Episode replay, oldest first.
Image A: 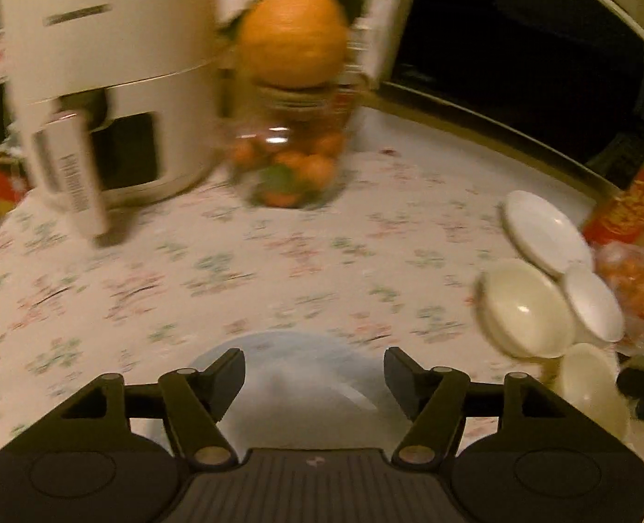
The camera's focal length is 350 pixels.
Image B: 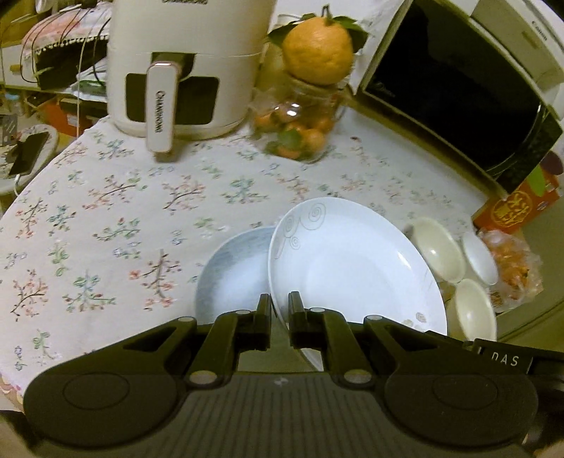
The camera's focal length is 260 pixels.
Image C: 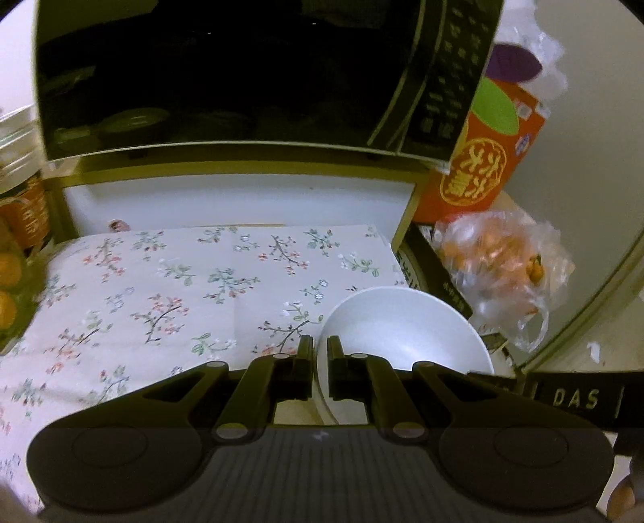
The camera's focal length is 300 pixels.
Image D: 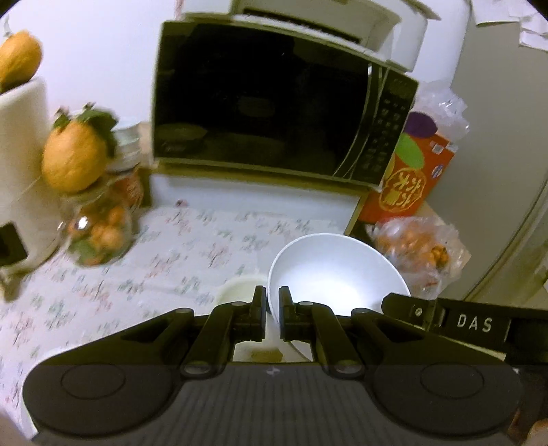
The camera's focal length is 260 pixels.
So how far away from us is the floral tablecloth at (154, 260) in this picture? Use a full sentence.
From the lens, the floral tablecloth at (154, 260) is about 38.9 cm away.
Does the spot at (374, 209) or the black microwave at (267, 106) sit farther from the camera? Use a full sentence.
Given the spot at (374, 209) and the black microwave at (267, 106), the farther one from the lens is the spot at (374, 209).
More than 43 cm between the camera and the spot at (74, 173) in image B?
No.
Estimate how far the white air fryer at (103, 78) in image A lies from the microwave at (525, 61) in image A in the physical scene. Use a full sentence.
The direct distance between the microwave at (525, 61) in image A and the white air fryer at (103, 78) in image A works out to 45.9 cm.
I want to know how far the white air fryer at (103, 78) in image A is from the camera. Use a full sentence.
The camera sees the white air fryer at (103, 78) in image A at a depth of 21.6 cm.
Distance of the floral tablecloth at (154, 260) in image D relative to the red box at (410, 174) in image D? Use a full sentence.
From the red box at (410, 174) in image D to the floral tablecloth at (154, 260) in image D it is 70.2 cm.
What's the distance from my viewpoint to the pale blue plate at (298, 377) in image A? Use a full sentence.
The distance between the lens and the pale blue plate at (298, 377) in image A is 23.7 cm.
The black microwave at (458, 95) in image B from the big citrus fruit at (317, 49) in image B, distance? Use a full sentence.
Between the black microwave at (458, 95) in image B and the big citrus fruit at (317, 49) in image B, the distance is 30.6 cm.
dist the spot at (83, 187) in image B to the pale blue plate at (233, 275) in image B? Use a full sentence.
A straight line from the spot at (83, 187) in image B to the pale blue plate at (233, 275) in image B would be 23.4 cm long.
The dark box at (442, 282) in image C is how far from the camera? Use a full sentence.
The distance between the lens and the dark box at (442, 282) in image C is 53.1 cm.
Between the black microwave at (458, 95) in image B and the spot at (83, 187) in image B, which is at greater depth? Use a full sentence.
From the camera's viewpoint, the farther of the black microwave at (458, 95) in image B and the spot at (83, 187) in image B is the black microwave at (458, 95) in image B.
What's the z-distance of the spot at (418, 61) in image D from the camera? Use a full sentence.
Measured from the camera, the spot at (418, 61) in image D is 43.5 cm away.
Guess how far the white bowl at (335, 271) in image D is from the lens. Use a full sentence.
Looking through the camera, the white bowl at (335, 271) in image D is about 20.2 cm away.
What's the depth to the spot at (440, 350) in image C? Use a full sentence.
The spot at (440, 350) in image C sits 19.2 cm from the camera.
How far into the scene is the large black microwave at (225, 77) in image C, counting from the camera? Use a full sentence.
The large black microwave at (225, 77) in image C lies at roughly 20.2 cm from the camera.
